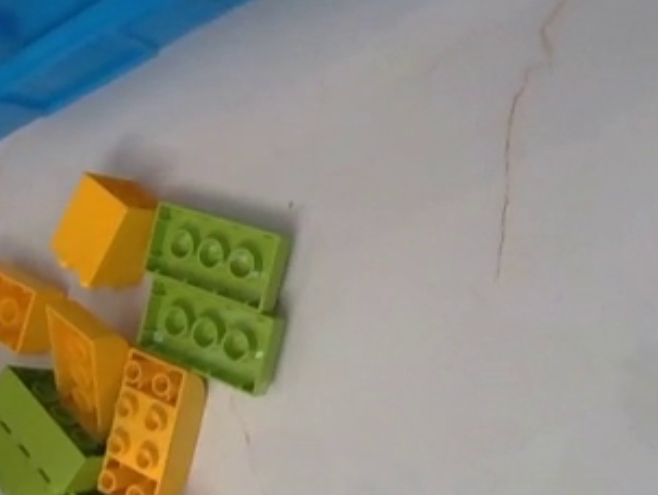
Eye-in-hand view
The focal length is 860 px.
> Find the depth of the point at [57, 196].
41.0 centimetres.
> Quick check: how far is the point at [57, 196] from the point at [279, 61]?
13.7 centimetres.
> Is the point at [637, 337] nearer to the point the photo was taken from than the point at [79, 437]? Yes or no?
Yes.
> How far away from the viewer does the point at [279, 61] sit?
35.3 centimetres.
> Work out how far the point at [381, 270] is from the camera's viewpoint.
32.5 centimetres.
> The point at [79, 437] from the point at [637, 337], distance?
23.1 centimetres.
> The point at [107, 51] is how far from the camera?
34.5 centimetres.
